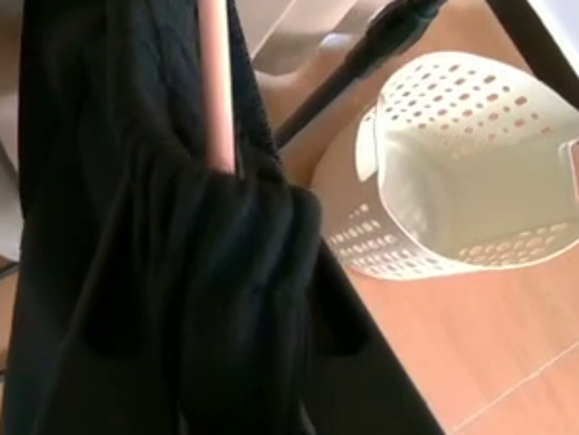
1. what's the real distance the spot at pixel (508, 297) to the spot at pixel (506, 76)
54.2 cm
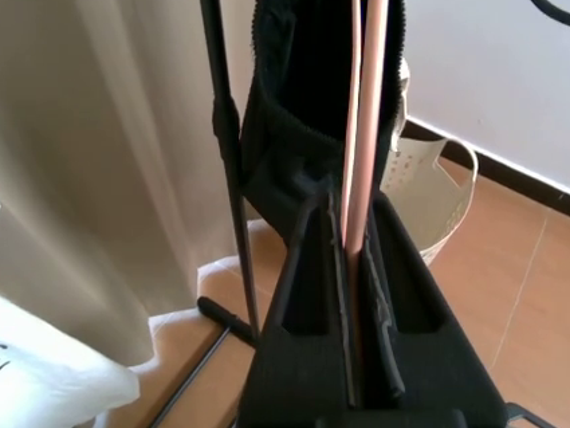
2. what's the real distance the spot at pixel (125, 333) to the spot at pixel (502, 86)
129.3 cm
